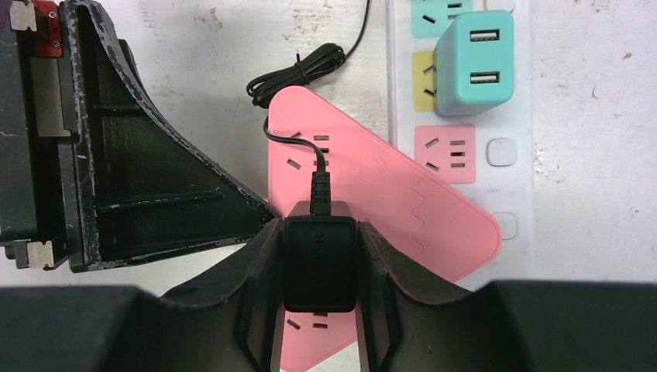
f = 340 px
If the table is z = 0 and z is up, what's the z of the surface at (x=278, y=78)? 15 millimeters
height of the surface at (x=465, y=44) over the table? 77 millimeters
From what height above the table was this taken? 228 millimeters
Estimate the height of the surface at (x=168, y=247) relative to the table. 98 millimeters
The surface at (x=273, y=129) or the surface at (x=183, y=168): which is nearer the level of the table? the surface at (x=273, y=129)
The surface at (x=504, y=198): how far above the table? 29 millimeters
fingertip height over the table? 80 millimeters
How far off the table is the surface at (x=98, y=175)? 114 millimeters
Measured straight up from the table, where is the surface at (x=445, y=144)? 31 millimeters
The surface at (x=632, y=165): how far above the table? 0 millimeters
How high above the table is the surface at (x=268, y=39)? 0 millimeters
